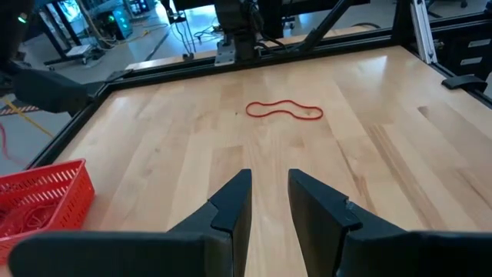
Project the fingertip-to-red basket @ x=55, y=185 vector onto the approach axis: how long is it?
around 20.7 centimeters

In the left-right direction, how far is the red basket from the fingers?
left 28.2 centimeters

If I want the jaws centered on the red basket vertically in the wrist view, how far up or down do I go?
down 12.2 centimeters

